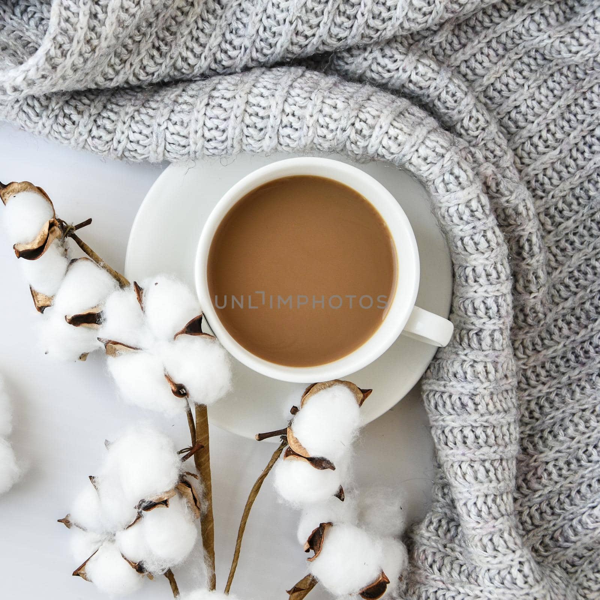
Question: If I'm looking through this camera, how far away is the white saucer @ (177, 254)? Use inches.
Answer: 15.5 in

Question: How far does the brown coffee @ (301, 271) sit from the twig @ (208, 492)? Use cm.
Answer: 11.2 cm

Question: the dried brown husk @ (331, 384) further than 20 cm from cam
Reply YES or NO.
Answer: YES

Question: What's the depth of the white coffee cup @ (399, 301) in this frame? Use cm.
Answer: 37.1 cm

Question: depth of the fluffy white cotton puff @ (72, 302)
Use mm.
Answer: 375 mm

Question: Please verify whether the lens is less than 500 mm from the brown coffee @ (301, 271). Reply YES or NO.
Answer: YES

